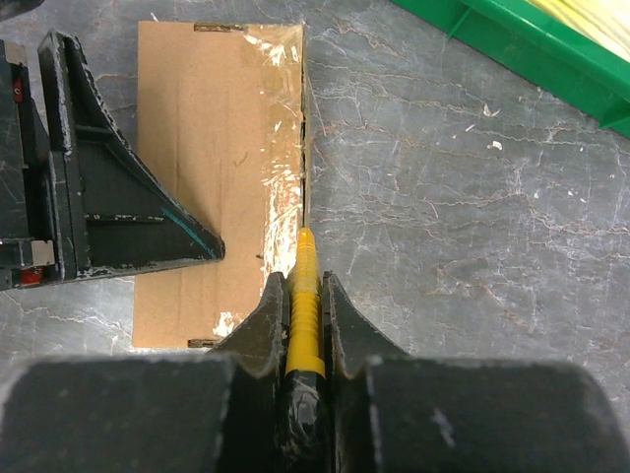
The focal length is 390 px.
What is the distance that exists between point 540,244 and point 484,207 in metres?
0.050

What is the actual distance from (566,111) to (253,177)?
0.231 metres

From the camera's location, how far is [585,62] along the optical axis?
8.39 inches

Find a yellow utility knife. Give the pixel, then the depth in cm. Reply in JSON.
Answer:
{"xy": [306, 315], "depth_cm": 10.9}

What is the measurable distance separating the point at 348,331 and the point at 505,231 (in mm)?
223

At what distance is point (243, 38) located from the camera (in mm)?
211

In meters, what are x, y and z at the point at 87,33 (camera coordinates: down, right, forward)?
(-0.138, -0.153, 0.257)

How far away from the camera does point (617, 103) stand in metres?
0.244

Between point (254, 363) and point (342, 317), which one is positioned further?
point (342, 317)

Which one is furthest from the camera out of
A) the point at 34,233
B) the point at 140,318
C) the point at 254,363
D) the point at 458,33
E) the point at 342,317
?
the point at 458,33

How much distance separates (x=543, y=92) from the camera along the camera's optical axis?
27.4 cm

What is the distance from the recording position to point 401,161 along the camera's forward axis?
0.880 feet

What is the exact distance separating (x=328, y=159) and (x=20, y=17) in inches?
8.90

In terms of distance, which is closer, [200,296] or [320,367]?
[320,367]

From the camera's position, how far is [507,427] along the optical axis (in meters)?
0.031

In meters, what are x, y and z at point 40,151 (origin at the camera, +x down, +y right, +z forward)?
(-0.035, -0.111, 0.155)

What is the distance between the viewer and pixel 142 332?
0.208 meters

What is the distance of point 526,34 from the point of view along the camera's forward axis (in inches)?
8.48
